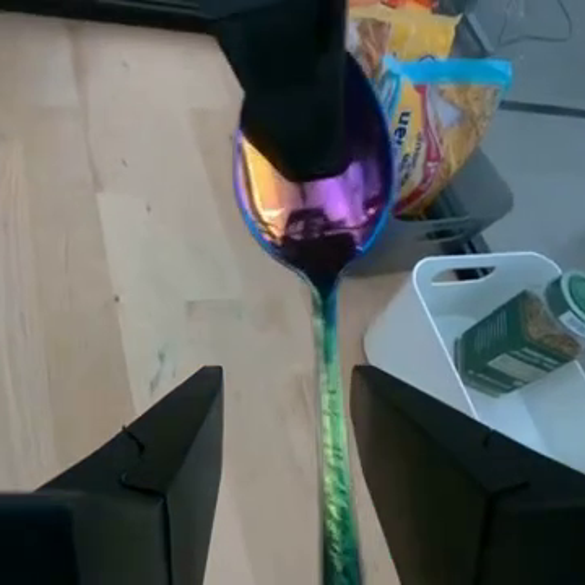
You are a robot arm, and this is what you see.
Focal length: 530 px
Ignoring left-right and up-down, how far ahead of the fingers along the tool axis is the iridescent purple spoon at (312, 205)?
Approx. 1.6 cm.
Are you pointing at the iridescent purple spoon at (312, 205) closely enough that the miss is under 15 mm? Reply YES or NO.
NO.
